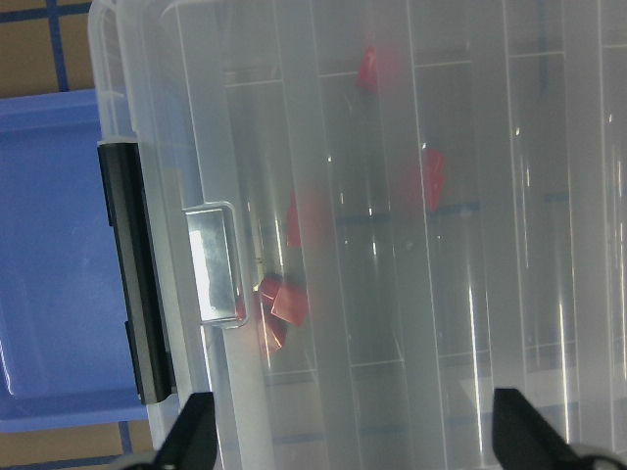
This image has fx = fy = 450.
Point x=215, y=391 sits 0.380 metres from the camera.
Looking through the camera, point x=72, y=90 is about 0.446 metres away.
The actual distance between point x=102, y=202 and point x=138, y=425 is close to 0.244 metres.
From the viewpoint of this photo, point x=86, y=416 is 0.469 metres away.
